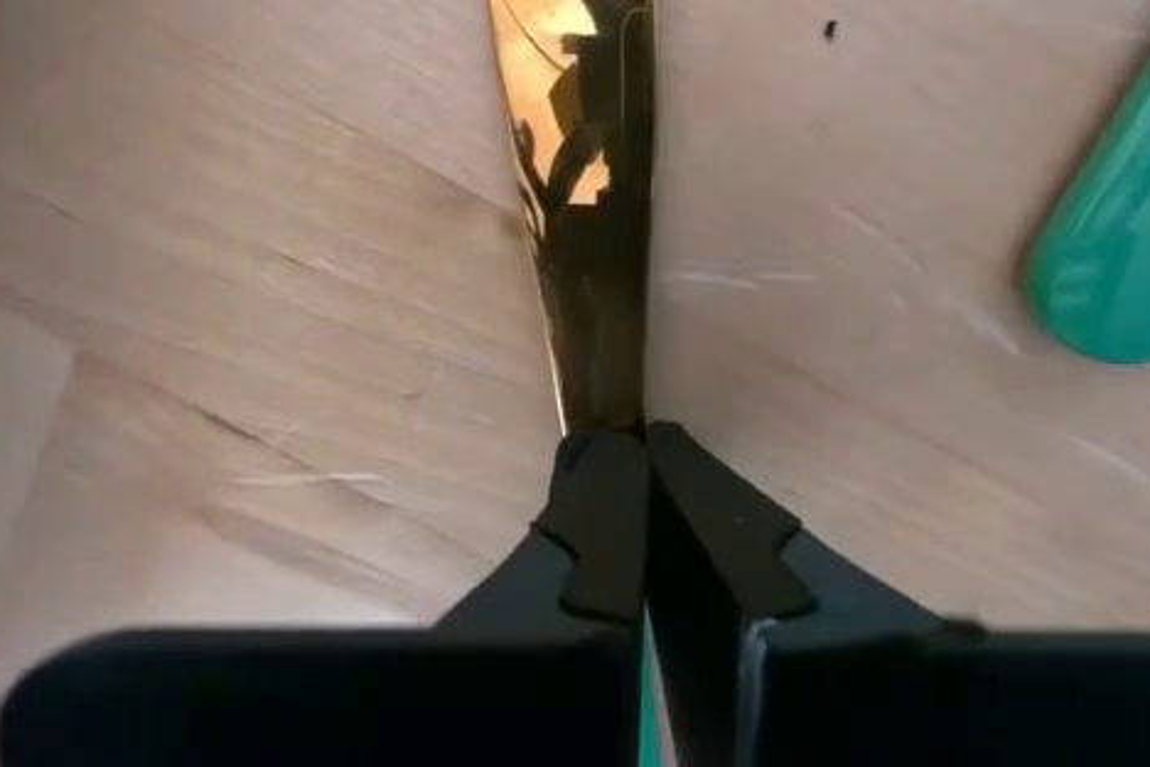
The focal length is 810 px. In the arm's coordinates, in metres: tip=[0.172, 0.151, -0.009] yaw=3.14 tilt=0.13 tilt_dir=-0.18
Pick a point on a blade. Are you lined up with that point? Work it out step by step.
Blade: at (608, 404)
Going straight down, the gripper lands at: (650, 454)
Offset right in the picture: about -0.006 m
Offset up in the picture: about 0.008 m
Picture right, in the arm's axes = (cos(yaw), sin(yaw)) = (cos(3.14), sin(3.14)) = (-1.000, 0.002)
Picture up, in the arm's axes = (-sin(yaw), cos(yaw)) = (-0.002, -1.000)
Move = offset right * picture right + offset up * picture up = -0.006 * (-1.000, 0.002) + 0.008 * (-0.002, -1.000) = (0.006, -0.008) m
Goal = tip + move = (0.172, 0.151) + (0.006, -0.008) = (0.178, 0.143) m
Length of the move = sqrt(0.006^2 + (-0.008)^2) = 0.010 m
Lined up (within 0.02 m)? 0.010 < 0.02, so yes
